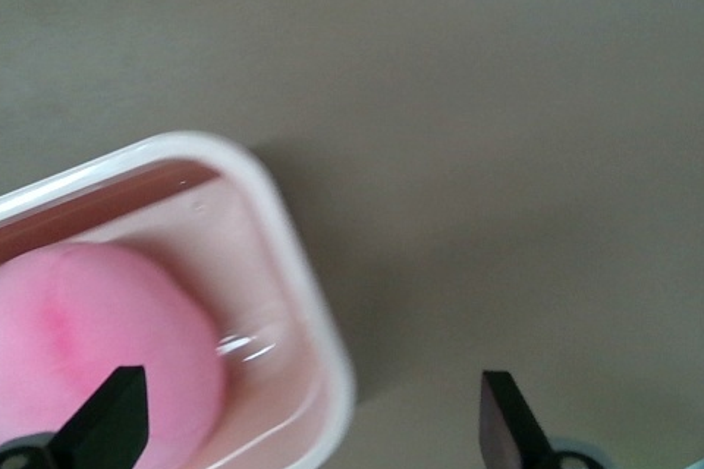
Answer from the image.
Q1. What distance lies between the toy at column 68, row 312 and the tips of the gripper?
Options: 25.2 centimetres | 43.2 centimetres | 14.7 centimetres
A1. 25.2 centimetres

